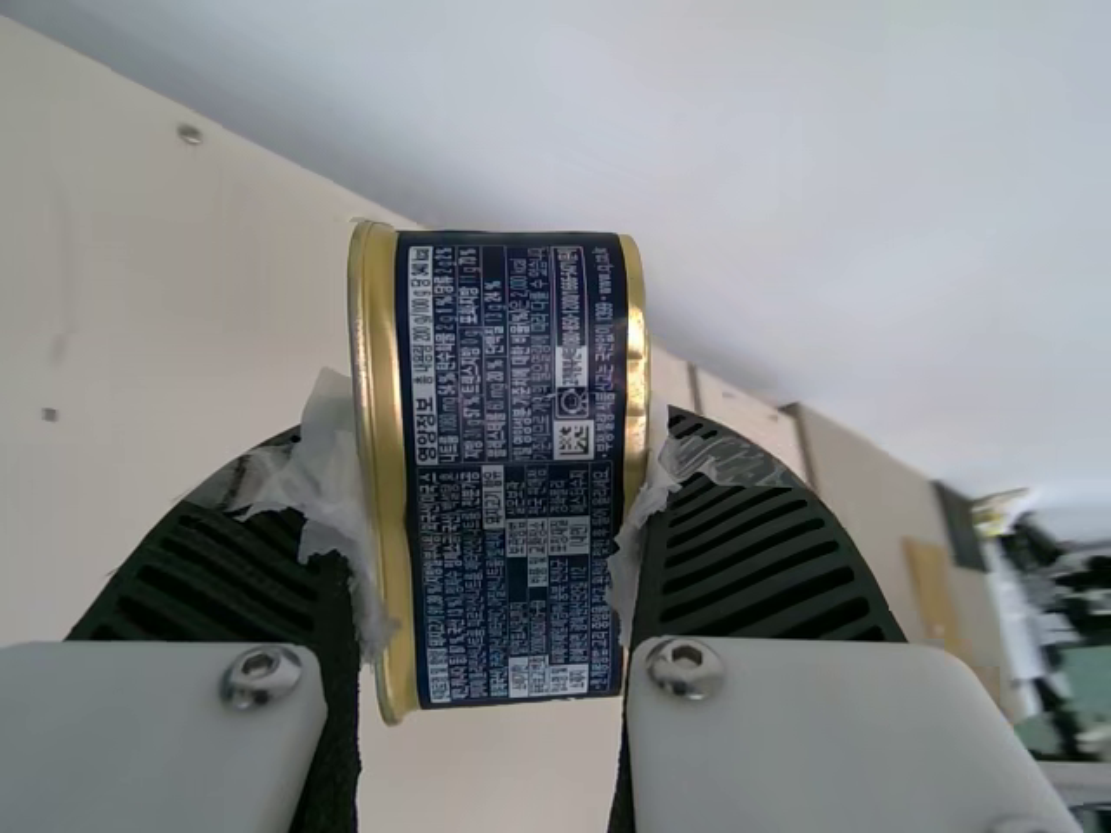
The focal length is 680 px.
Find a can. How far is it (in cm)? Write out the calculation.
Location: (512, 471)
Edges: (365, 473), (644, 451)
Size in the image = sqrt((644 - 365)**2 + (473 - 451)**2) = 280 px
Actual size ~ 4.4 cm
Distance = focal length * actual size / size in the image = 680 * 4.4 / 280 = 10.7 cm
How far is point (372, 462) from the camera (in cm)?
10.6
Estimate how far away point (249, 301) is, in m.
0.432
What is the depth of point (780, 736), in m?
0.061
